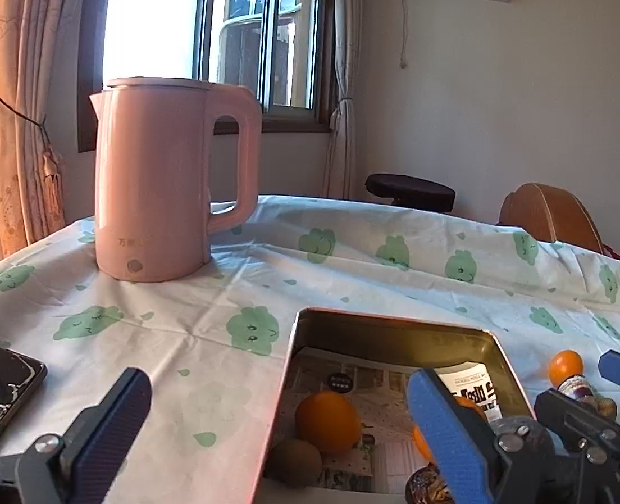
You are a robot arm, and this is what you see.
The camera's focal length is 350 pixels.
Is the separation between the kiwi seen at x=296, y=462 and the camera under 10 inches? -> yes
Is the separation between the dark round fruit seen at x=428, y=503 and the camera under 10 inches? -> yes
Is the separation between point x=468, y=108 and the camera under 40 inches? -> no
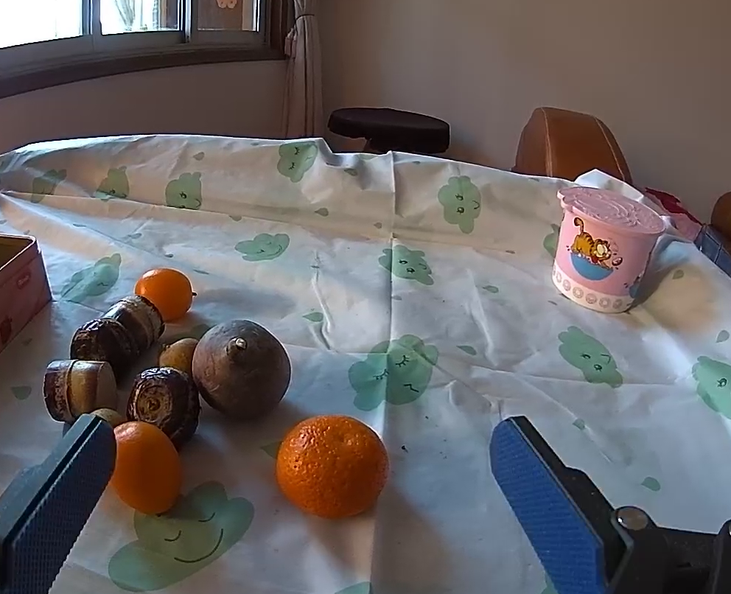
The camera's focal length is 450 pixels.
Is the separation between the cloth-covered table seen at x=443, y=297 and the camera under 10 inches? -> no
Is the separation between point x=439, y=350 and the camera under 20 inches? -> yes
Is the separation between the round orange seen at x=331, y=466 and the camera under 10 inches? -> yes
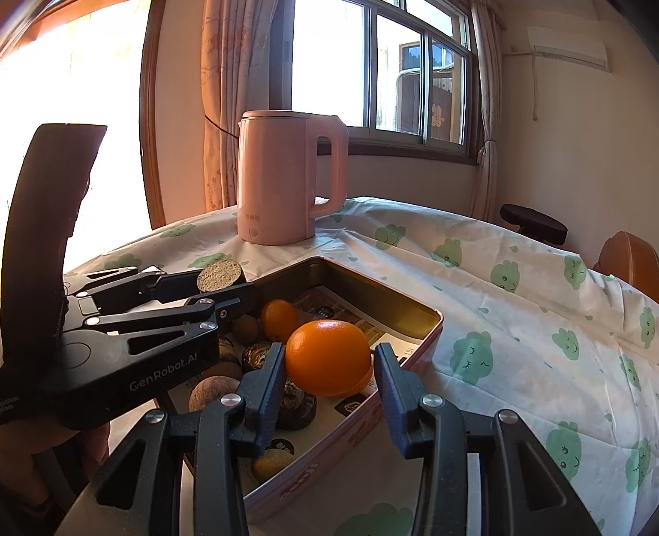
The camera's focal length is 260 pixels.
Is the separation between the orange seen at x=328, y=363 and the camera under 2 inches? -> no
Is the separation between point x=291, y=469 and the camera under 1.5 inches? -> no
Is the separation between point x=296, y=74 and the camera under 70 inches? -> yes
